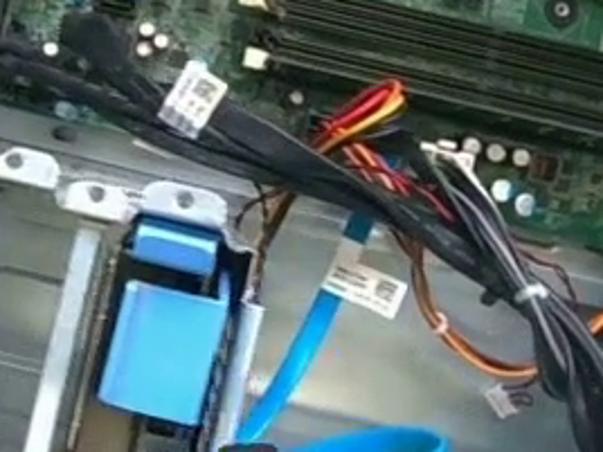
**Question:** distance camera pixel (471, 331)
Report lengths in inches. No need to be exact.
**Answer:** approx. 14 in

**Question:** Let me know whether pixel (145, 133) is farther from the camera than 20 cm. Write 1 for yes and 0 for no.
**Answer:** 1

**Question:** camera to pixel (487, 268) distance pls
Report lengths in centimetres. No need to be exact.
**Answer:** approx. 28 cm

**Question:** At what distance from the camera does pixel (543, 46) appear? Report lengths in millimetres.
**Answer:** approx. 330 mm

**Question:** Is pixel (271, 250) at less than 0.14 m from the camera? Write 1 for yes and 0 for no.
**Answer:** 0

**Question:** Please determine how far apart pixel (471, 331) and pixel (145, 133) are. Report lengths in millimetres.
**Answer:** approx. 156 mm

